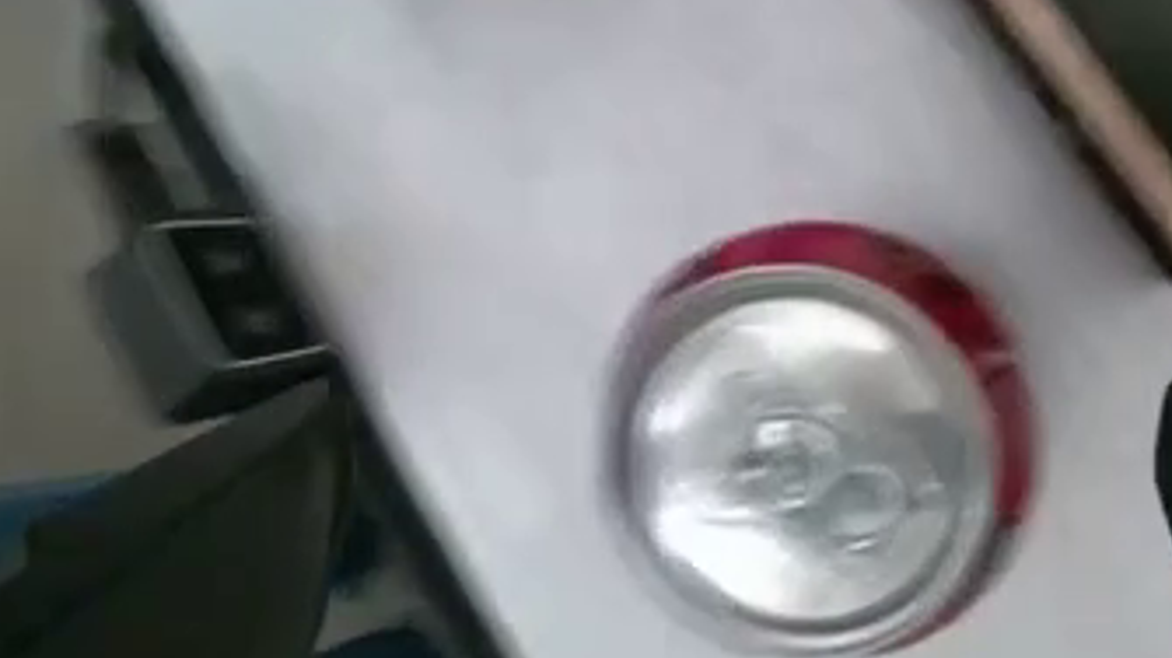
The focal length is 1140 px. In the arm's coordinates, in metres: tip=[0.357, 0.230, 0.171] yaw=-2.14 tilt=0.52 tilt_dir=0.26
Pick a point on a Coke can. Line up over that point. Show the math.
Coke can: at (823, 425)
Going straight down, the gripper lands at: (871, 378)
Gap right in the image: about -0.006 m
Gap up in the image: about -0.006 m
Image right, in the arm's axes = (cos(yaw), sin(yaw)) = (cos(-2.14), sin(-2.14)) = (-0.539, -0.842)
Image up, in the arm's axes = (-sin(yaw), cos(yaw)) = (0.842, -0.539)
Move = gap right * image right + gap up * image up = -0.006 * (-0.539, -0.842) + (-0.006) * (0.842, -0.539) = (-0.002, 0.008) m
Goal = tip + move = (0.357, 0.230) + (-0.002, 0.008) = (0.355, 0.238) m
Distance to move = sqrt((-0.002)^2 + 0.008^2) = 0.008 m
Lined up to begin with (within 0.02 m)? 0.008 < 0.02, so yes
